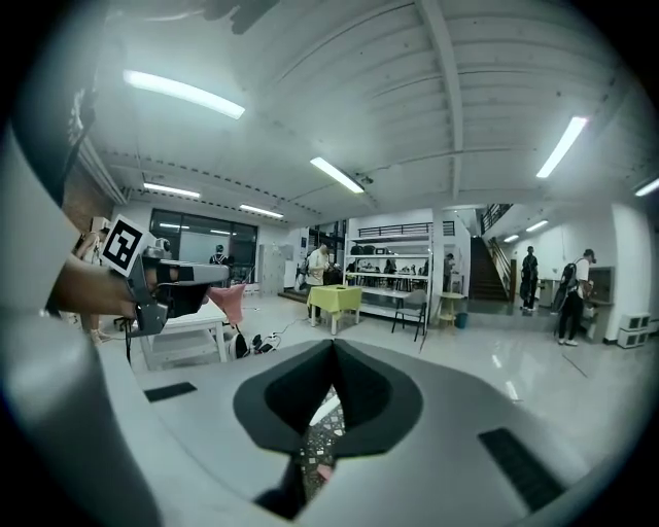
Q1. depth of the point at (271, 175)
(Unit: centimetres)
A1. 262.1 cm

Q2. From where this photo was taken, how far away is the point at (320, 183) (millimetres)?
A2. 2984 mm

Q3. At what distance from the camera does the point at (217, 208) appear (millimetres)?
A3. 4054 mm

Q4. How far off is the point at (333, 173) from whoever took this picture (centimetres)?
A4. 202.4 cm

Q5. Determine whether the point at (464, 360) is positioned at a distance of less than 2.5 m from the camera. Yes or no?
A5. yes

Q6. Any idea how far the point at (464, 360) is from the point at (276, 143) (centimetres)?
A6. 385.0 cm

